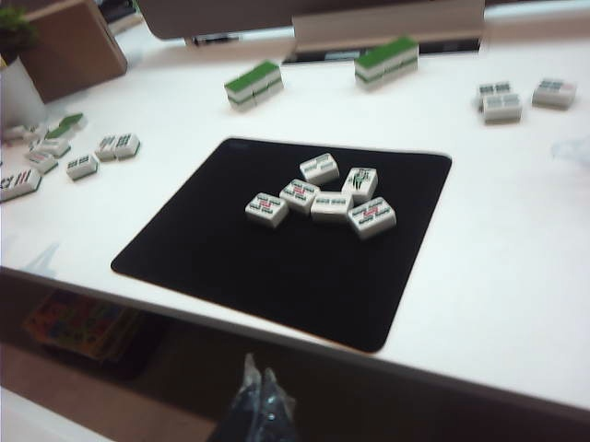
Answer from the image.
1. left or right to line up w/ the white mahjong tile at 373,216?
right
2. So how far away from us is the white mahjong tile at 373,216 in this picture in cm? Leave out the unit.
45.8
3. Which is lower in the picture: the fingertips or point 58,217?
the fingertips
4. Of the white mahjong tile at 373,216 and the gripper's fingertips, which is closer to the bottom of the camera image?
the gripper's fingertips
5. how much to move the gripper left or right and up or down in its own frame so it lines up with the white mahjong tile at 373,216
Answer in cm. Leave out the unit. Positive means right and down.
[8.2, 15.5]
